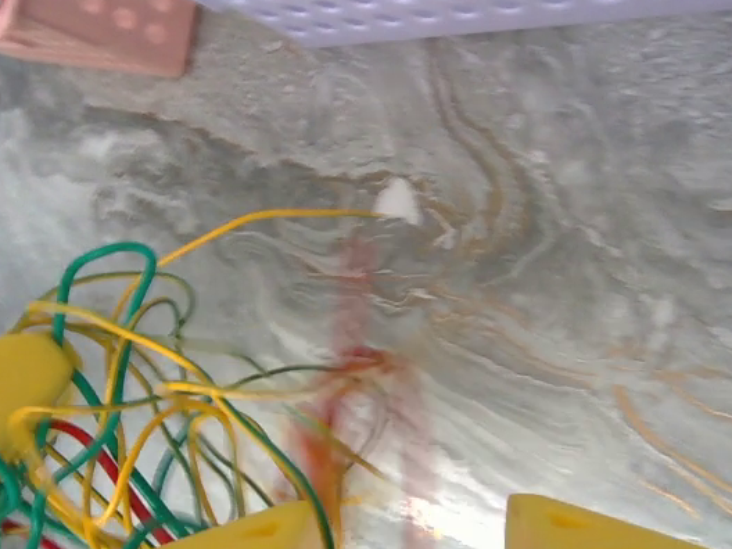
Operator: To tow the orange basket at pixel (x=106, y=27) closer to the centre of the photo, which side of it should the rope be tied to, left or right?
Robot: Right.
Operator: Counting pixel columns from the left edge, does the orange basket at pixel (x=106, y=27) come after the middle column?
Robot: No.
